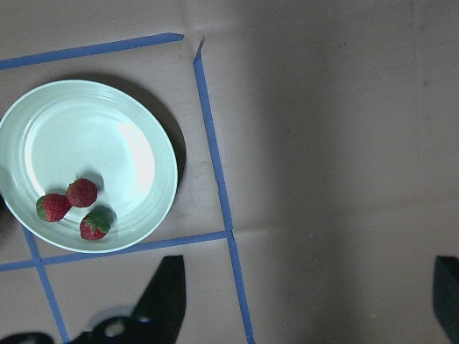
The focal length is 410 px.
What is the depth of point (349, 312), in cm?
53.9
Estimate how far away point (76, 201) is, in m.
0.447
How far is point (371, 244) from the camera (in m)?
0.511
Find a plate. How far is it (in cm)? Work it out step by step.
Position in the image: (80, 135)
Edges: (5, 113), (163, 219)
Size in the image = sqrt((163 - 5)^2 + (219 - 113)^2) = 190 px
Actual size ≈ 19.9 cm
Depth = focal length * actual size / size in the image = 410 * 19.9 / 190 = 42.9 cm
